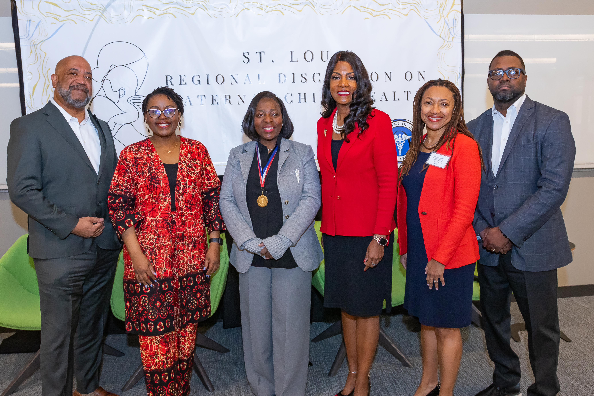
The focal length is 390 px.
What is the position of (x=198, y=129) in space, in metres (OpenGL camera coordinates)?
(-0.83, 0.58, -3.24)

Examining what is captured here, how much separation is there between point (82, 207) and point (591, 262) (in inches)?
181

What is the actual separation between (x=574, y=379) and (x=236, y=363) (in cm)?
232

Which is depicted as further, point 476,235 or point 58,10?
point 58,10

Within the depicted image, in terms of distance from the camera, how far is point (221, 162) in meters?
3.30

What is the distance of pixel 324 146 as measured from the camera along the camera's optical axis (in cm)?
215

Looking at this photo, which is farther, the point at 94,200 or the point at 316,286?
the point at 316,286

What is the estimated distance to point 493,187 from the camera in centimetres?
216

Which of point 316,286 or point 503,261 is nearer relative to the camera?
point 503,261

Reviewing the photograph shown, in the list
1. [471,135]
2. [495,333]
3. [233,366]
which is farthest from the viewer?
[233,366]

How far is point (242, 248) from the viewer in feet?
7.11

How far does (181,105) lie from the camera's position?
2193 millimetres

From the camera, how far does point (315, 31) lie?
320cm

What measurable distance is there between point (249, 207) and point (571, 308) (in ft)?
11.0

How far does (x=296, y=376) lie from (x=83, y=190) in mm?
1628

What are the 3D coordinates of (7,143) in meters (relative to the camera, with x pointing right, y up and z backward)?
(-2.39, 0.45, -3.18)

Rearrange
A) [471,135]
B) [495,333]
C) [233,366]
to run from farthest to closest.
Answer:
[233,366]
[495,333]
[471,135]

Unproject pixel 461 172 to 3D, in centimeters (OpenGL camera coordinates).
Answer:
(79, 13, -186)

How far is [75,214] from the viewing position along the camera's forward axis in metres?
2.16

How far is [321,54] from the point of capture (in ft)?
10.6

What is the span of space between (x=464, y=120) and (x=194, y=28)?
2.19 m

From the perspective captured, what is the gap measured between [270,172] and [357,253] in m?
0.66

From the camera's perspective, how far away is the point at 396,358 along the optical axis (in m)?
2.89
